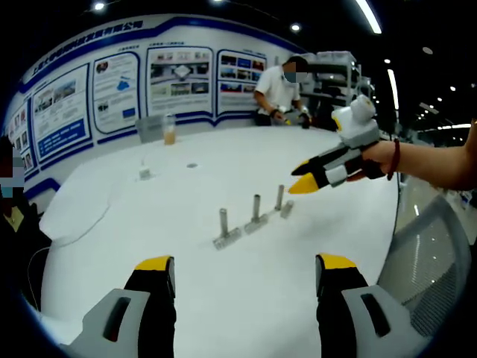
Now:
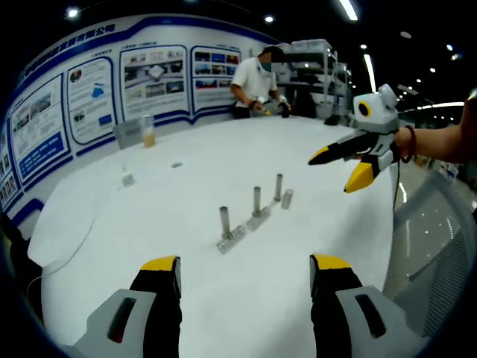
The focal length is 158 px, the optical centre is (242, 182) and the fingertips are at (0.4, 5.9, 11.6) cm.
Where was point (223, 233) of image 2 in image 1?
[221, 233]
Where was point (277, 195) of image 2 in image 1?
[278, 204]
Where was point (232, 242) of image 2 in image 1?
[229, 242]
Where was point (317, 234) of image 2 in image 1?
[313, 245]
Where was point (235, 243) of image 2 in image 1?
[231, 243]
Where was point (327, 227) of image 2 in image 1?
[323, 239]
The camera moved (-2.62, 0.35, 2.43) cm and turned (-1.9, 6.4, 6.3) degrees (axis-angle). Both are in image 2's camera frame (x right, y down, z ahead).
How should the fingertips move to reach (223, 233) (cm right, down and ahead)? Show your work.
Same point in image 1: (221, 233)
Lens distortion: small
Corrected for the turn = (221, 233) rotated by (1.9, -6.4, -6.3) degrees = (209, 231)
Disparity in x = 209 - 223 = -14 px
Pixels from centre = 209 - 242 = -33 px
Depth = (focal length · move right - pixels from centre · move ahead) / disparity = (158 · (-2.62) - (-33) · 2.43) / (-14) = (-413.96 - (-80.19)) / (-14) = -333.77 / (-14) = 23.8 cm
Right of the camera ≈ -3.0 cm
Down from the camera ≈ 7.9 cm
From the fingertips = (right, down, depth) - fingertips = (-3.0, 7.9, 23.8) - (0.4, 5.9, 11.6) = (-3.4, 2.0, 12.2) cm
Between the fingers? no
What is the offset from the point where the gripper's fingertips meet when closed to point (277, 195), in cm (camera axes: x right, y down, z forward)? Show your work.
Same point in image 1: (278, 204)
Lens distortion: small
Corrected for the turn = (278, 204) rotated by (1.9, -6.4, -6.3) degrees = (262, 195)
Disparity in x = 262 - 277 = -15 px
Pixels from centre = 262 - 242 = 20 px
Depth = (focal length · move right - pixels from centre · move ahead) / disparity = (158 · (-2.62) - 20 · 2.43) / (-15) = (-413.96 - 48.6) / (-15) = -462.56 / (-15) = 30.8 cm
Right of the camera ≈ 7.0 cm
Down from the camera ≈ 2.4 cm
From the fingertips = (right, down, depth) - fingertips = (7.0, 2.4, 30.8) - (0.4, 5.9, 11.6) = (6.6, -3.5, 19.2) cm
Between the fingers? no
